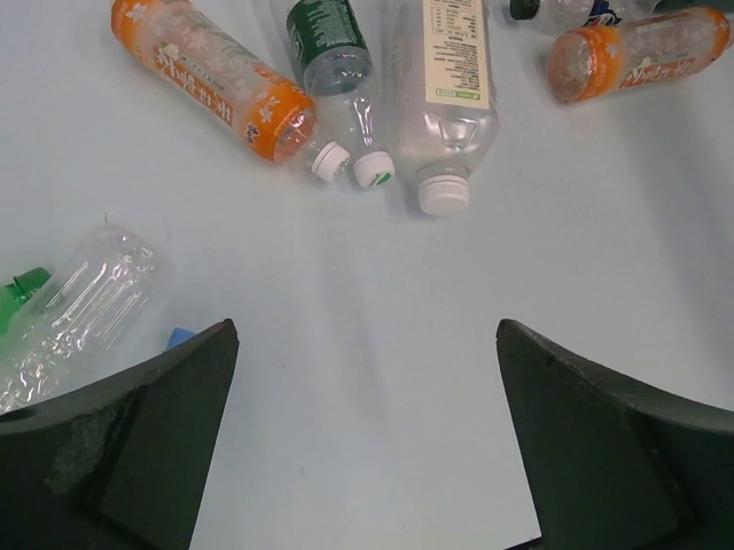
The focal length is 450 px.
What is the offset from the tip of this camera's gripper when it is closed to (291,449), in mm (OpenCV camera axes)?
(-57, 110, 184)

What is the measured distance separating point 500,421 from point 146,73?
42.5 cm

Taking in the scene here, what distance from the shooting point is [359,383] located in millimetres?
353

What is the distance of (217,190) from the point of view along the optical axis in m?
0.37

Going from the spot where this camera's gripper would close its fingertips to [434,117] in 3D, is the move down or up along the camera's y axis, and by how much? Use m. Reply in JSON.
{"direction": "up", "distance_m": 0.140}

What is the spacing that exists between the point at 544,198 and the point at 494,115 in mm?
111

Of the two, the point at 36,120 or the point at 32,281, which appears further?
the point at 36,120

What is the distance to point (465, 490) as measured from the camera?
1.132 ft

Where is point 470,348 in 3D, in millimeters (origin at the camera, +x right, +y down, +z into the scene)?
(83, 59, 374)

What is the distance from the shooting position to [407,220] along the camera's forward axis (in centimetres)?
39.3

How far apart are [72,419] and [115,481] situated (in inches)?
0.68

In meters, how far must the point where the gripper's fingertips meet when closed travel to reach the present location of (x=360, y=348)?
0.21

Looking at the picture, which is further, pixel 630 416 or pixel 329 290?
pixel 329 290

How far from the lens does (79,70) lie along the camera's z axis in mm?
383

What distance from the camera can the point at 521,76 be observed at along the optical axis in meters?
0.45

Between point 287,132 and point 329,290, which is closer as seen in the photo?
point 287,132

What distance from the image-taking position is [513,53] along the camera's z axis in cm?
46.0

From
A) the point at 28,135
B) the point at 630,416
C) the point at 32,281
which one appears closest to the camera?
the point at 630,416

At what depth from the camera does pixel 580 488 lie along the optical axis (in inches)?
3.45

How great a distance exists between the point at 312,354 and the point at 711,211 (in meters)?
0.42

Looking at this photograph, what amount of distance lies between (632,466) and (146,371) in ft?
0.32

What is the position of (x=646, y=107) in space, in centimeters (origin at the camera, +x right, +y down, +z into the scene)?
(29.1, -18.1, 46.9)

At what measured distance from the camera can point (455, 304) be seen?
15.01 inches

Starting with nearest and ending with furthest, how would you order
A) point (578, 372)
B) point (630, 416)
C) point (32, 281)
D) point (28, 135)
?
point (630, 416) < point (578, 372) < point (32, 281) < point (28, 135)

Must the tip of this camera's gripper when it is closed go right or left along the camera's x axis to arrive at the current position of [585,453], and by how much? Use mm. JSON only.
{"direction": "right", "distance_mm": 43}

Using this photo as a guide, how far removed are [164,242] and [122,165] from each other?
0.253ft

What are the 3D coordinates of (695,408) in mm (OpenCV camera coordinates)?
(54, 22, 74)
